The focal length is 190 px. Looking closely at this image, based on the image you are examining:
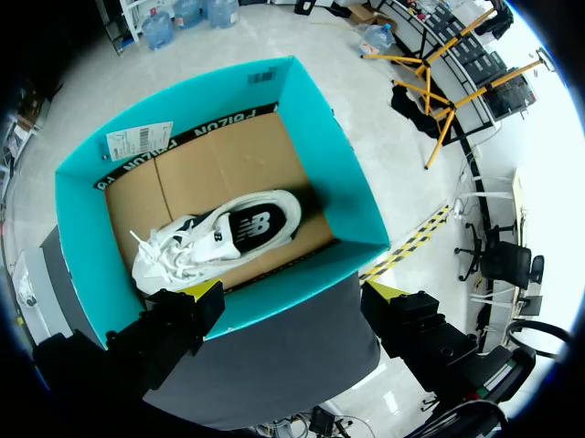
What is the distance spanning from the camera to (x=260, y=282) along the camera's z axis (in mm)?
285

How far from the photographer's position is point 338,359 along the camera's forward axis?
1.116 feet

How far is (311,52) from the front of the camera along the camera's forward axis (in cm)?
129.6

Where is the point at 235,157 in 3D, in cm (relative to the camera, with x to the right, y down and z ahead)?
(-10.4, -10.2, 32.1)

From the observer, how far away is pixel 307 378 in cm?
32.1

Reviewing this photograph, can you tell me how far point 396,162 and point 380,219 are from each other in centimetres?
143.6

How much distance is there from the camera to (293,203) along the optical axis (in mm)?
219

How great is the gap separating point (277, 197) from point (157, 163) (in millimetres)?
254

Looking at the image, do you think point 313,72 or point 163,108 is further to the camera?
point 313,72

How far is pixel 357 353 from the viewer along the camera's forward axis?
35.2 centimetres

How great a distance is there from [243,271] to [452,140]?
2.508 meters

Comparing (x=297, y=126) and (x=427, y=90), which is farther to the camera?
(x=427, y=90)

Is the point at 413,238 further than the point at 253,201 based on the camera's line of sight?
Yes

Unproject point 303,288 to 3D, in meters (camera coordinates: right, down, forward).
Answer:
(0.010, 0.079, 0.197)

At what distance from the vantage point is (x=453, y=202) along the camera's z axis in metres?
1.542

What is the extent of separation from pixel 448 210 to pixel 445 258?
1.595ft

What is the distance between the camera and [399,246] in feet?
4.310
